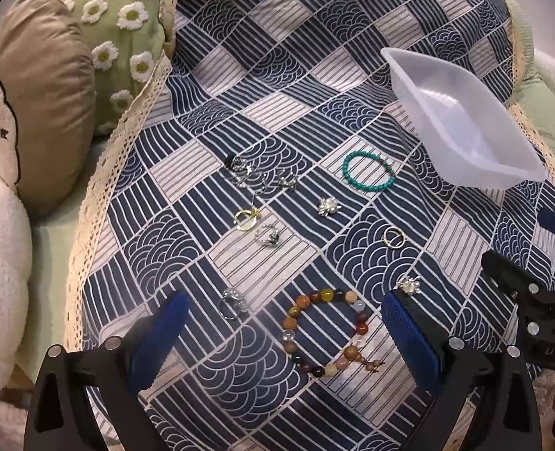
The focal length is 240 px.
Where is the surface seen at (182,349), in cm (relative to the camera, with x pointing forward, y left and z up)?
(17.1, 8.0, -10.4)

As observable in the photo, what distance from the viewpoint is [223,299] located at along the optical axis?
191 millimetres

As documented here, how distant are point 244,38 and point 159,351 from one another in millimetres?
413

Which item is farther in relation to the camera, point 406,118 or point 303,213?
point 406,118

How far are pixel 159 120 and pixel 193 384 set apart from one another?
1.092ft

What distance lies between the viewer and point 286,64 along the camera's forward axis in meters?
0.34

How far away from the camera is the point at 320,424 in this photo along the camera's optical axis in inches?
5.46

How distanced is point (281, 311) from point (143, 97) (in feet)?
1.06

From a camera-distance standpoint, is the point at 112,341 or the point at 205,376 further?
the point at 205,376

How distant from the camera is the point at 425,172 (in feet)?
0.80

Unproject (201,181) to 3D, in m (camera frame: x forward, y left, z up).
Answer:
(0.251, 0.083, 0.048)

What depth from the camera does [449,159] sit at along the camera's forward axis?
19.8 cm

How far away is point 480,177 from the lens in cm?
19.4

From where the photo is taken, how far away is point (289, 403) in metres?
0.15

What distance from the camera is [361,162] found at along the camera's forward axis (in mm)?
254

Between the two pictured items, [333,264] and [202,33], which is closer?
[333,264]

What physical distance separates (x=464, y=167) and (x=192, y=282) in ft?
0.95
